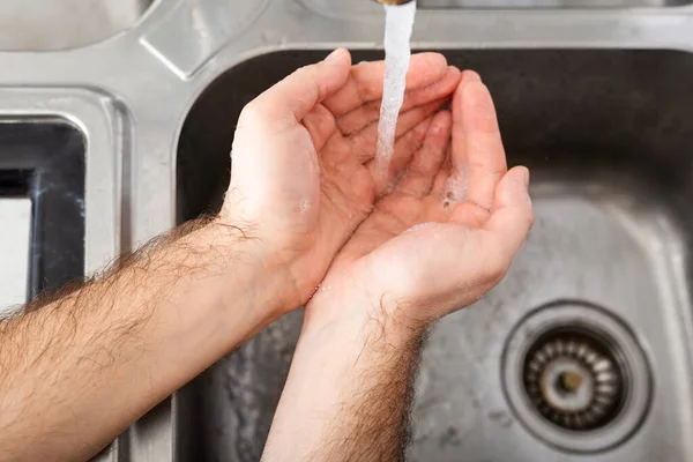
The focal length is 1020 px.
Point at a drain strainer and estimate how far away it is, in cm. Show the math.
Position in the image: (576, 377)
Endpoints: (524, 319), (628, 437)
Size in pixels = √((628 - 524)² + (437 - 319)²) = 157 px
Real size ≈ 11.5 cm
Depth = focal length · real size / size in pixels = 1020 · 11.5 / 157 = 74.7 cm
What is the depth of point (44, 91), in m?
0.649
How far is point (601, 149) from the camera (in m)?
0.759
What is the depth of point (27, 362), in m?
0.584
